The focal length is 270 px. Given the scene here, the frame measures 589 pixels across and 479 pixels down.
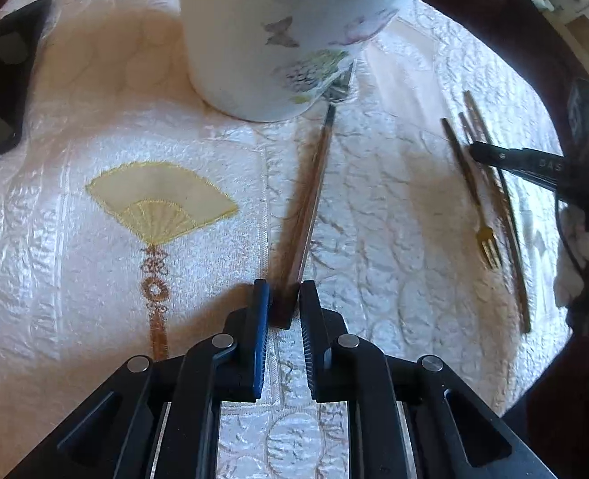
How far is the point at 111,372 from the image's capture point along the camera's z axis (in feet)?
0.306

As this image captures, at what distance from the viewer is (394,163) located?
0.581ft

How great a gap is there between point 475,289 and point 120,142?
10.20 inches

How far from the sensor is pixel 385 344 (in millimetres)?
142

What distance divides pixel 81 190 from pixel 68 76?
9.1 centimetres

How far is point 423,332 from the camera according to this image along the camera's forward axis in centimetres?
15.4

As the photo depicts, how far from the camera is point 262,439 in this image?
109 mm

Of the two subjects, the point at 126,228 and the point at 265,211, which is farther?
the point at 265,211

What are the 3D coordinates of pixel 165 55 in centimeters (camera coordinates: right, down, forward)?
(-8.4, -12.0, 13.6)

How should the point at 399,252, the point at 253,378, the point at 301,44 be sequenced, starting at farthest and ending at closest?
the point at 399,252 > the point at 301,44 > the point at 253,378

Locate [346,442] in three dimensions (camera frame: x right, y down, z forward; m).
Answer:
(0.030, 0.114, 0.121)

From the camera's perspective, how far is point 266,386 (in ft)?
0.383

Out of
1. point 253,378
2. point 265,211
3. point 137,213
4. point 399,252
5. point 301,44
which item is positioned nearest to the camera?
point 253,378

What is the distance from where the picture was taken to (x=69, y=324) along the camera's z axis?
0.091 m

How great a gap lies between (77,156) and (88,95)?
44 millimetres

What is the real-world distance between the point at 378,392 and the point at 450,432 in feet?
0.072

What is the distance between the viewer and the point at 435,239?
0.175 metres

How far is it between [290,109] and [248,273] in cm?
9.7

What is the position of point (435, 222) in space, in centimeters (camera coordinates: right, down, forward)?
(10.1, -1.1, 17.8)

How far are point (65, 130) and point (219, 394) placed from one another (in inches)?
6.22

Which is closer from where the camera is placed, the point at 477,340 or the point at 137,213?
the point at 137,213

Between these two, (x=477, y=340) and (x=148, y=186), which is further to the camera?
(x=477, y=340)

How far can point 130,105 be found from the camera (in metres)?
0.124
